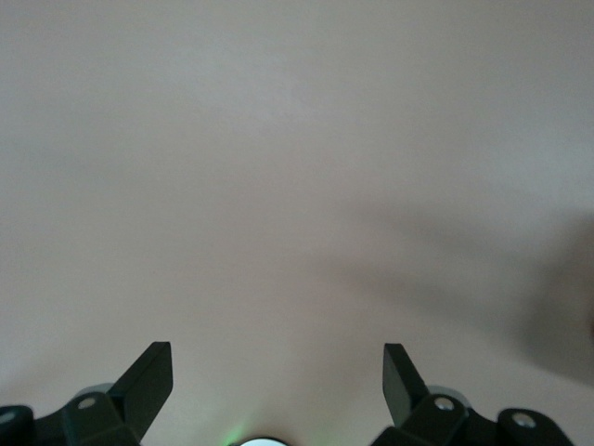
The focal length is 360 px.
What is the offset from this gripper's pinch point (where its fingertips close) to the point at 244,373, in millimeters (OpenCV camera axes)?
(-89, 201, 478)

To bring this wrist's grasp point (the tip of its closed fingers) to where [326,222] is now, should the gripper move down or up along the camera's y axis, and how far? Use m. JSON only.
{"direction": "up", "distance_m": 0.069}

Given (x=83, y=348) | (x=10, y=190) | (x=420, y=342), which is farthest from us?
(x=83, y=348)

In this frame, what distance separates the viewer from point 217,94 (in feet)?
1.779

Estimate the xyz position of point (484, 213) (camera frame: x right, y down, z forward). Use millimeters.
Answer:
(273, -20, 528)

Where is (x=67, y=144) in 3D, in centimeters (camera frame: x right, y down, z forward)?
(-38.6, -13.7, 59.2)

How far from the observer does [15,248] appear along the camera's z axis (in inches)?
25.57

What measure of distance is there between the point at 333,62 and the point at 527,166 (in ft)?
1.026

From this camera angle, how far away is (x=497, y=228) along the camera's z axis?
530mm

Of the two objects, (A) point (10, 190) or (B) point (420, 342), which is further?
(A) point (10, 190)

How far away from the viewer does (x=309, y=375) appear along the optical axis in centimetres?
62.6

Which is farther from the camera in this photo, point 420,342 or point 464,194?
point 420,342

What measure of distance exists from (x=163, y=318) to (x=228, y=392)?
0.593 feet

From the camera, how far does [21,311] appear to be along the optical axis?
678 millimetres

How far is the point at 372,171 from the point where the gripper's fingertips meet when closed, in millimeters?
417

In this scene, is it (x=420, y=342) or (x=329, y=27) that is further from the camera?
(x=420, y=342)

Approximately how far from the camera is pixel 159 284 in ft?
2.052

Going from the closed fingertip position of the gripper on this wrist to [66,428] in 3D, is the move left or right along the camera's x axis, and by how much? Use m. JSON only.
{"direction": "left", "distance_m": 0.053}

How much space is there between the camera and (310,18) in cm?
50.3

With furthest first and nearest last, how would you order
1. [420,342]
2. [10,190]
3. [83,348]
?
[83,348] → [10,190] → [420,342]

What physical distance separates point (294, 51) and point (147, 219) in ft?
1.170

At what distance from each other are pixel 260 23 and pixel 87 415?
0.538 m

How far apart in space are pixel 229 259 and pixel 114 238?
20.7cm

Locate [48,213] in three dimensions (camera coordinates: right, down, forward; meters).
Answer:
(-0.440, -0.024, 0.625)

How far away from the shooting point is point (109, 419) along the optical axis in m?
0.098

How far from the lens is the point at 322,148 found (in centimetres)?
53.9

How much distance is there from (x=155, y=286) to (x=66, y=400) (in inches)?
13.13
